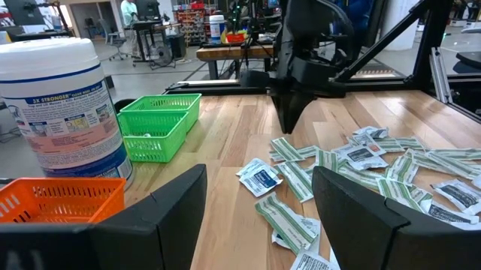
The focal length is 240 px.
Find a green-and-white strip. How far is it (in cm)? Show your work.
Position in the image: (279, 214)
Edge pixels: (261, 199), (308, 247)
Size in the image = √((308 − 261)² + (247 − 199)²) = 67 px
True size ≈ 8.5 cm
Distance from the camera = focal length × true size / size in the image = 240 × 8.5 / 67 = 30.4 cm
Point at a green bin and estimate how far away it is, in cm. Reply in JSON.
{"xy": [161, 124], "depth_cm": 52.1}
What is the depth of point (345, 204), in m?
0.080
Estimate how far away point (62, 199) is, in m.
0.320
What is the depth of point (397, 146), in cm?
42.7
